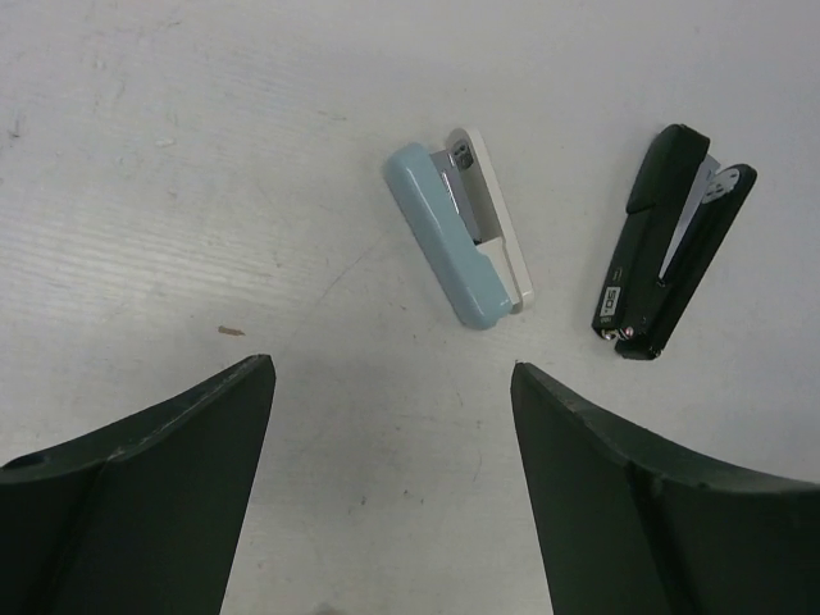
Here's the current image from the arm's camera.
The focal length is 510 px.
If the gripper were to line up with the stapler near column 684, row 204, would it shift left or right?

right

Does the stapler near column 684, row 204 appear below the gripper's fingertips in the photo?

no

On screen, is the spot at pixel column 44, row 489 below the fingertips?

yes

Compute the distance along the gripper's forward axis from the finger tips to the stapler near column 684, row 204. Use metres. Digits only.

0.17

